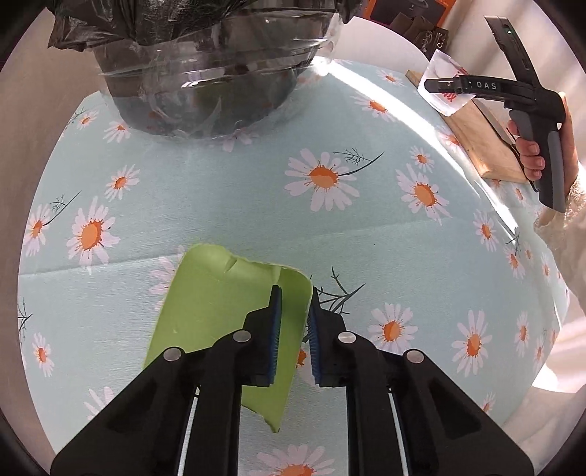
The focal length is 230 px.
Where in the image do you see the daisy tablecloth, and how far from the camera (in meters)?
(227, 205), 0.157 meters

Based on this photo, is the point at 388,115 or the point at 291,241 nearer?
the point at 291,241

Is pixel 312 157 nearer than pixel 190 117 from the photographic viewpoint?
No

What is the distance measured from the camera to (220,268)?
0.14m

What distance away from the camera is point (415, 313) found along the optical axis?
0.14 metres

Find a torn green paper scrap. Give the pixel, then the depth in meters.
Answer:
(216,315), 0.127 meters

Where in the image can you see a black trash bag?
(177, 19)

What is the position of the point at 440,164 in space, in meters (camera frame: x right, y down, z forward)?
(0.175, -0.088, 0.216)

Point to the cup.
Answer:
[441,66]

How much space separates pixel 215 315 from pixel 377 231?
0.427 feet

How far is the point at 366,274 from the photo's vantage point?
0.499 feet

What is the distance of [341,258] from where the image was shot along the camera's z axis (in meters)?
0.15

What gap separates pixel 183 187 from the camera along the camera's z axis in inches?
6.20

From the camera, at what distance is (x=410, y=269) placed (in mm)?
159

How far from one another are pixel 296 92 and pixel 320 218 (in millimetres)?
167

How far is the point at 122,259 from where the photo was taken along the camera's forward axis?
5.08 inches

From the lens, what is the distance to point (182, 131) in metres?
0.14

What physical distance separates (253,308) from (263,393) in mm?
56

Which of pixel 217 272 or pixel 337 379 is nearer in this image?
pixel 337 379

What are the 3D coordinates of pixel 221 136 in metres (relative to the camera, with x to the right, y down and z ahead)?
(-0.058, -0.083, 0.165)

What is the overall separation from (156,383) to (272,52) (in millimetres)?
172
